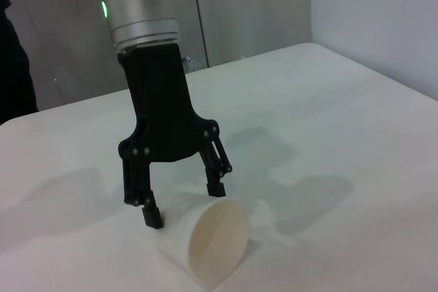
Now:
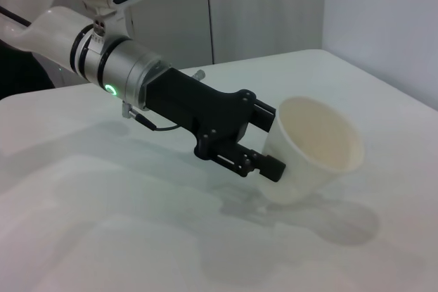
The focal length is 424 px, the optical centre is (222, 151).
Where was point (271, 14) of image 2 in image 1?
[259, 9]
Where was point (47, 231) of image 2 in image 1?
[61, 258]
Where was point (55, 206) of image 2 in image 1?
[66, 231]
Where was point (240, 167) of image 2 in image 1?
moved
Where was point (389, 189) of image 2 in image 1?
[390, 183]
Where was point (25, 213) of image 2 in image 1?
[38, 241]
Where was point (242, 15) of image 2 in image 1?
[231, 13]
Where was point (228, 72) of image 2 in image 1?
[223, 76]
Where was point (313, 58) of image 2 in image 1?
[305, 53]
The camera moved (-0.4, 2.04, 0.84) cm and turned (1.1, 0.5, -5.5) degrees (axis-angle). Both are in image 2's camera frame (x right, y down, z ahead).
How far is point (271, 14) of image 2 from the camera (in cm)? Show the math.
Same point in image 1: (259, 9)
Lens distortion: small
Without the rotation = (259, 9) rotated by (-1.1, -0.5, 5.5) degrees = (268, 22)
Disparity in y = 22 − 14 = 8 px, too small to triangulate
Depth ≈ 112.6 cm
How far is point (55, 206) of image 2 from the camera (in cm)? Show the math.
Same point in image 1: (66, 231)
Lens distortion: small
Without the rotation = (66, 231) rotated by (-1.1, -0.5, 5.5) degrees = (54, 224)
Disparity in y = 224 − 206 = 18 px
Pixels from centre = 224 − 151 = 73 px
Depth = (focal length × move down − pixels from centre × move ahead) / disparity = (424 × 2.04 − 73 × 0.84) / 18 = (864.96 − 61.32) / 18 = 803.64 / 18 = 44.6 cm
